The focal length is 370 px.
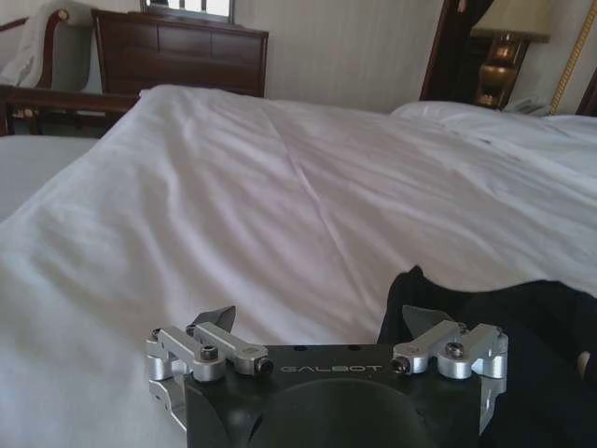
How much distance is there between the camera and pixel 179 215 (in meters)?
0.452

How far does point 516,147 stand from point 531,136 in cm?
6.9

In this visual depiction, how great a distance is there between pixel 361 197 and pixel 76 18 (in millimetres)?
2469

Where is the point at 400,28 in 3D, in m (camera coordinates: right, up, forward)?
(0.882, 1.760, 3.201)

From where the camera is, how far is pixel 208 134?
2.672 ft

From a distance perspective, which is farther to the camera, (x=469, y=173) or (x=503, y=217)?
(x=469, y=173)

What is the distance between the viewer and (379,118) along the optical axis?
53.85 inches

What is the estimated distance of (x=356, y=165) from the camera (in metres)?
0.742

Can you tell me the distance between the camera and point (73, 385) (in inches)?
8.68

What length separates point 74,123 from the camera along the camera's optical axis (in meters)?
2.923

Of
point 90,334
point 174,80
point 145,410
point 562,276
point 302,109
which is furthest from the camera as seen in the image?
point 174,80

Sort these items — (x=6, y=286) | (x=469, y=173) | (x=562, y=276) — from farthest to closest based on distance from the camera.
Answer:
(x=469, y=173), (x=562, y=276), (x=6, y=286)

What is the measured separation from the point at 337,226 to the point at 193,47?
100.92 inches

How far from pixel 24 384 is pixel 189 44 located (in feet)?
9.081

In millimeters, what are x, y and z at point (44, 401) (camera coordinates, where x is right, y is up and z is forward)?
(-146, -99, 209)

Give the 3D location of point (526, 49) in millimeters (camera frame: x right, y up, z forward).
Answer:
(1429, 1136, 2298)

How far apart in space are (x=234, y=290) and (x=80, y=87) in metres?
2.988

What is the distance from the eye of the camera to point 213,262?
373 millimetres

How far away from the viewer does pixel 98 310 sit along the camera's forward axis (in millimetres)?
283

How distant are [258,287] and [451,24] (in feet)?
11.630

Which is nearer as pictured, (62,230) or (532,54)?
(62,230)

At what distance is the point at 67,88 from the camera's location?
247.2 cm

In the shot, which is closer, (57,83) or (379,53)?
(57,83)
